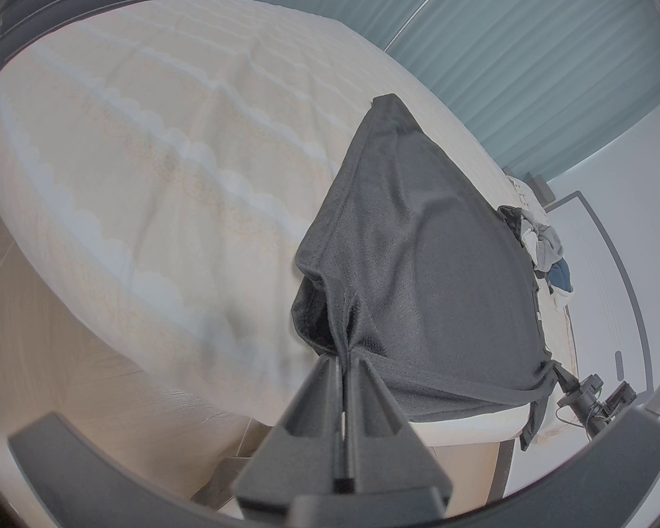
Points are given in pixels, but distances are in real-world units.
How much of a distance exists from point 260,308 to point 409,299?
105 mm

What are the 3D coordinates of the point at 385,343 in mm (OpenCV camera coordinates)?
(35, 51, 126)

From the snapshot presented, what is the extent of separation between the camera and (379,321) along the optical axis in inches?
5.10

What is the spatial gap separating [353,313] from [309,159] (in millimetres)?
124

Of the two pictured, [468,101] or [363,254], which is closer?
[363,254]

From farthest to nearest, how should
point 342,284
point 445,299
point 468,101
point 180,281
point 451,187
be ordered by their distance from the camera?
point 468,101, point 451,187, point 445,299, point 342,284, point 180,281

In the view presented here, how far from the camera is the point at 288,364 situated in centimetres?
10.2

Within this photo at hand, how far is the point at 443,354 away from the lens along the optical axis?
0.486ft

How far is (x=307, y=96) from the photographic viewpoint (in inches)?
7.59

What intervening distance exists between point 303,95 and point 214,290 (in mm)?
225

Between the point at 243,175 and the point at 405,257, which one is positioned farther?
the point at 405,257

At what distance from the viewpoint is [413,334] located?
139 mm

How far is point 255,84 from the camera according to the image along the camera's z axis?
0.520 ft

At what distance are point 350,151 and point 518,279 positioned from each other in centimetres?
39.1

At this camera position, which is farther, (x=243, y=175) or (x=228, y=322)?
(x=243, y=175)

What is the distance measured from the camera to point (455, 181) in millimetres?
298

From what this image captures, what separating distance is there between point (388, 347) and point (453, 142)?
61.3 cm

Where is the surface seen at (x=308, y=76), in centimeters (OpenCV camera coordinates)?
(-3.2, -24.7, 21.3)

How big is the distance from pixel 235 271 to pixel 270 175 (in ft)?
0.235

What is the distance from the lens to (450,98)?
1.059m

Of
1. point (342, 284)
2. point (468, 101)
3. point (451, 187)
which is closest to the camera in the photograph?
point (342, 284)

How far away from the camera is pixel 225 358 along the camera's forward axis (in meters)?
0.090

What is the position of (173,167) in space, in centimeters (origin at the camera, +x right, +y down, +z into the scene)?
(-9.3, -5.5, 9.9)
